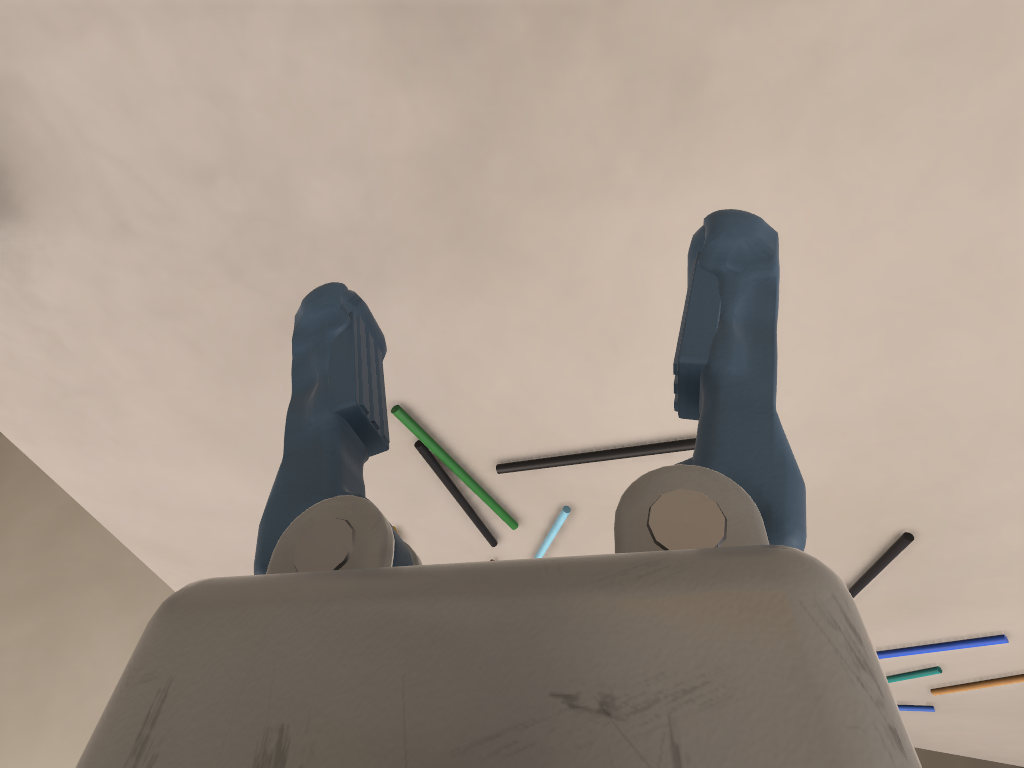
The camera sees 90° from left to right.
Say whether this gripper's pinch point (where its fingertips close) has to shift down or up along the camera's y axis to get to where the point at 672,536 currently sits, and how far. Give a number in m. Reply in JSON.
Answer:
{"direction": "down", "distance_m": 0.041}

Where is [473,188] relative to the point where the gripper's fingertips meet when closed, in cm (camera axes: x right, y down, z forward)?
(-1.9, -6.3, 10.6)

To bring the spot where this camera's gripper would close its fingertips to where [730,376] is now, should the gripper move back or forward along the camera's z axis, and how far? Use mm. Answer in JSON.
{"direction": "back", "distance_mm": 41}

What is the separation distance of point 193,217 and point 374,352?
0.658ft

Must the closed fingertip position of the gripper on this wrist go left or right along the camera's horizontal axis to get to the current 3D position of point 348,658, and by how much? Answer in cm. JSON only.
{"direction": "left", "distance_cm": 1.8}

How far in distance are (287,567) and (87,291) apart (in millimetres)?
334

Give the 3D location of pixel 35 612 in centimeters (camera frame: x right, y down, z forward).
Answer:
(-132.3, 63.5, 143.3)

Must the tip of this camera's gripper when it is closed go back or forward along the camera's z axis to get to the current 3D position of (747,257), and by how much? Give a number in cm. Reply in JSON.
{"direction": "back", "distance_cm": 2.7}

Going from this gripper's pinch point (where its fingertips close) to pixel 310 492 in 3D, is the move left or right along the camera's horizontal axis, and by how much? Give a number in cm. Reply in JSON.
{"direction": "left", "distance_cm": 3.5}

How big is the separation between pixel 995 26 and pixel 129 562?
6.574 ft

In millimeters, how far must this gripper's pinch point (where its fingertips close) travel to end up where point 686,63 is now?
123

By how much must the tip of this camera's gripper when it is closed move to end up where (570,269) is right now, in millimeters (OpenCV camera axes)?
(26, -33, 130)

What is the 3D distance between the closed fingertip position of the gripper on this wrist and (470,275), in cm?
14.6

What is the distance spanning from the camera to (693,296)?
3.65 inches

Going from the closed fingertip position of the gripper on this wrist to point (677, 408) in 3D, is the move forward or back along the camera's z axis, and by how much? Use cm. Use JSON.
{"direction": "back", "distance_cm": 2.7}

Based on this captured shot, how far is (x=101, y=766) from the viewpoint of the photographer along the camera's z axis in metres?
0.046

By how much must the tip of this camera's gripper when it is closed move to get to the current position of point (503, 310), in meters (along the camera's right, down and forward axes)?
(-0.007, -0.017, 0.155)

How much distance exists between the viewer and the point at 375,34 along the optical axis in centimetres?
18.7

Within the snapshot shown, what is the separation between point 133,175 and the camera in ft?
0.804

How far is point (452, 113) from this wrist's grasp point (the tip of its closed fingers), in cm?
12.1
